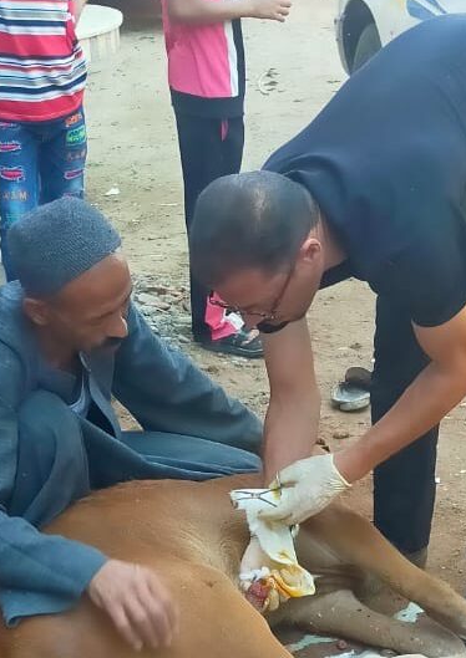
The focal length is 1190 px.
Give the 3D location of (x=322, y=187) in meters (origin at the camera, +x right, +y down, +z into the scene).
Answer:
(0.19, -0.31, 2.57)

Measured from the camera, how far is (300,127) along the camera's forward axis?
871cm

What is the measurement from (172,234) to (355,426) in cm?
249

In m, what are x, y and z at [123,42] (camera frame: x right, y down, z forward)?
(-1.09, -2.86, 11.93)

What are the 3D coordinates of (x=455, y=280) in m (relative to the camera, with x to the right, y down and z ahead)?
(0.48, -0.10, 2.56)

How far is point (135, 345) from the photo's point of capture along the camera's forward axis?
137 inches

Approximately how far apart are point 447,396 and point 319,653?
0.97m

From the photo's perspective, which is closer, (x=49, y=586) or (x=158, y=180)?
(x=49, y=586)

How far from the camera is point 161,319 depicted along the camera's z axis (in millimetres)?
5640

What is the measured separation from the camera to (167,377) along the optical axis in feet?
11.8

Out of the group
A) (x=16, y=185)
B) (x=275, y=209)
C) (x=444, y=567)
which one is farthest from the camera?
(x=16, y=185)

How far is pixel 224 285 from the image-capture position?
248 cm

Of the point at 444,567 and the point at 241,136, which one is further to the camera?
the point at 241,136

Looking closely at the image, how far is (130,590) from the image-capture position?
2.71 metres

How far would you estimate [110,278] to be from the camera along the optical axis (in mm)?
2980

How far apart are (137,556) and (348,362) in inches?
95.8

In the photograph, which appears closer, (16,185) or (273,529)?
(273,529)

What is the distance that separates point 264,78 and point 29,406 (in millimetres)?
7734

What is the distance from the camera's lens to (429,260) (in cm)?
250

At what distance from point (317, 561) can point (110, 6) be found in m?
11.0

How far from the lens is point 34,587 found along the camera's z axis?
2.78 metres

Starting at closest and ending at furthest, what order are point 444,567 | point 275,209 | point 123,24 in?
point 275,209 → point 444,567 → point 123,24

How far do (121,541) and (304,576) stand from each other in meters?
0.50
